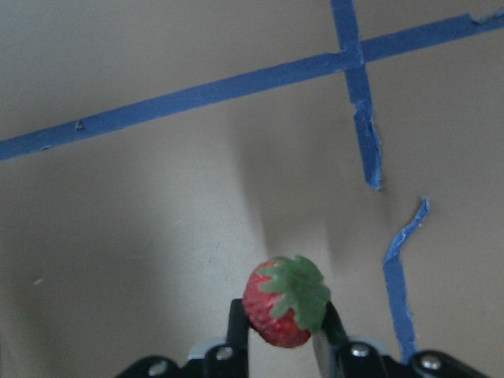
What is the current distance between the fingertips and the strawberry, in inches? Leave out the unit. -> 1.4
